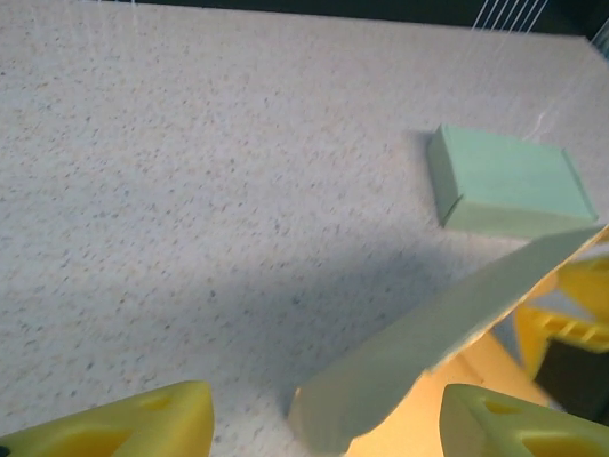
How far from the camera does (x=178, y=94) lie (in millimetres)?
469

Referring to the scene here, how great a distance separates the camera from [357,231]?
0.408 meters

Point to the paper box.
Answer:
(447, 322)

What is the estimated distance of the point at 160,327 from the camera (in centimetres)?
31.9

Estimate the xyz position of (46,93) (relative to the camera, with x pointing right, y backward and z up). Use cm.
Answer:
(-24.5, -43.2, 12.8)

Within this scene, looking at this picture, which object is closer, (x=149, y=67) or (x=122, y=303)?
(x=122, y=303)

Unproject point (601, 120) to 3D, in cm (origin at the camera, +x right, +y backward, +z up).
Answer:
(42.4, -61.8, 15.4)

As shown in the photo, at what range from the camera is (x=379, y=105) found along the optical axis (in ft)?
1.735

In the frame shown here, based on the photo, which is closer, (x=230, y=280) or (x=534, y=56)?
(x=230, y=280)

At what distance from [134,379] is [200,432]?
0.235m

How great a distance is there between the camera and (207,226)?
378mm

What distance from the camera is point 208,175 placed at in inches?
16.21

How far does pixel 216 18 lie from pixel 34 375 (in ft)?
1.497

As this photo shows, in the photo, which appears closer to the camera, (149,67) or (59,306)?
(59,306)

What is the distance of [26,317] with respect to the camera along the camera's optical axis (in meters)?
0.305

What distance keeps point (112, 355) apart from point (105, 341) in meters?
0.012

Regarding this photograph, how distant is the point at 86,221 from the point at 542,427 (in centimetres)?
36.1

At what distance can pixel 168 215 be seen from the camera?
1.237 feet
